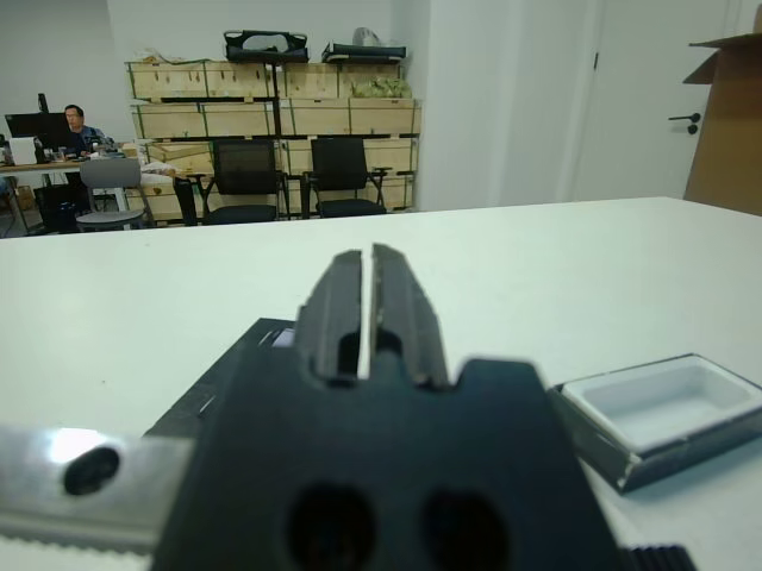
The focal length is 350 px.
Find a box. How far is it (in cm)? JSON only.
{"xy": [668, 433], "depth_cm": 14.4}
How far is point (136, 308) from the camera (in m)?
0.31
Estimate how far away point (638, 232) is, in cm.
54.1
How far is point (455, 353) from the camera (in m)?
0.24
